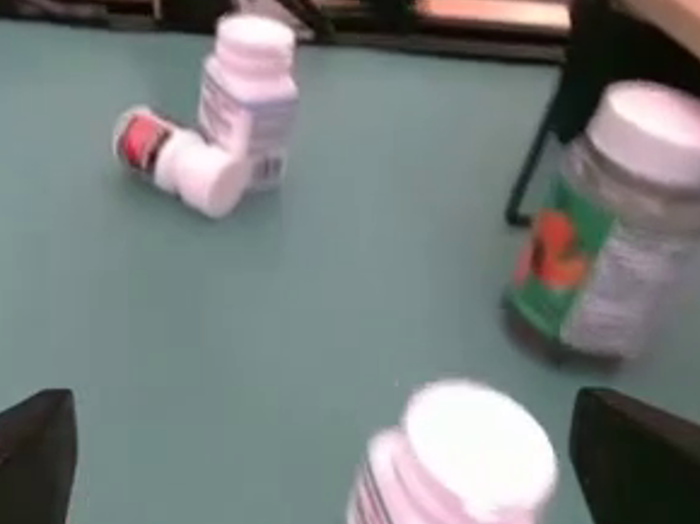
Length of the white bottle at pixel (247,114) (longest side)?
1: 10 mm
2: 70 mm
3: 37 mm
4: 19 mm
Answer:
2
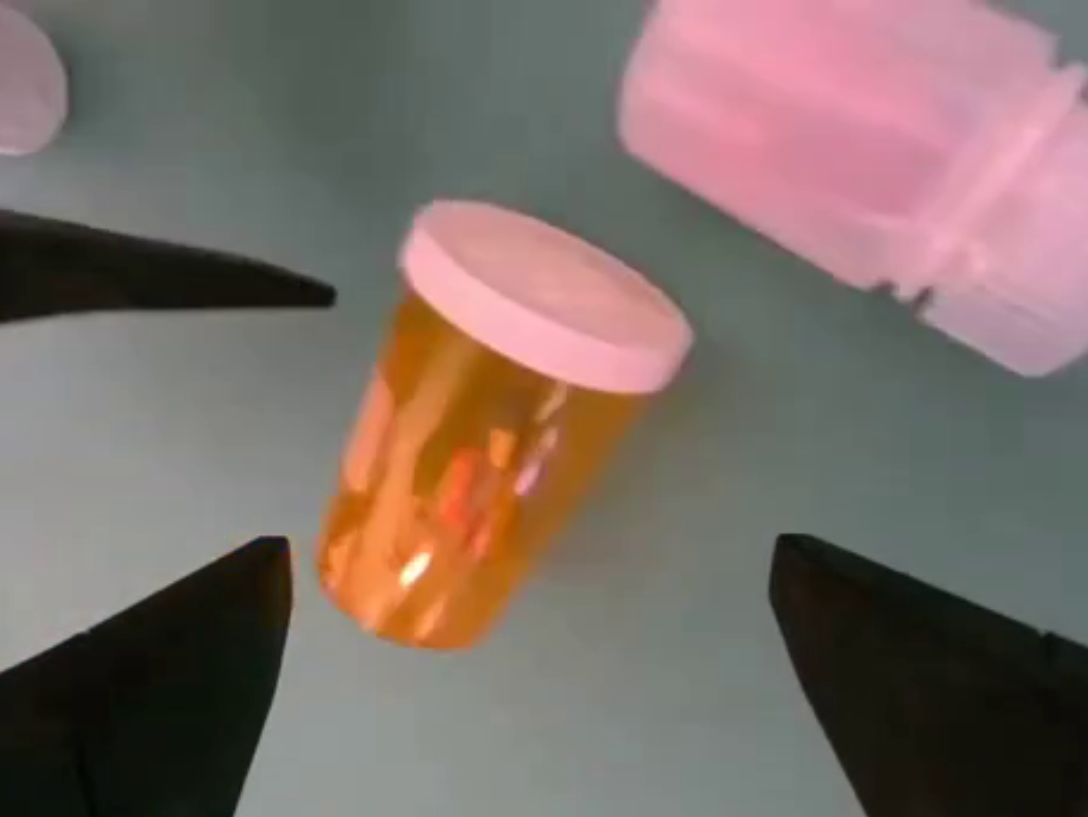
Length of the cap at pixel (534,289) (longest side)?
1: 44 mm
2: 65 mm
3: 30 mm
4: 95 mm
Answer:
1
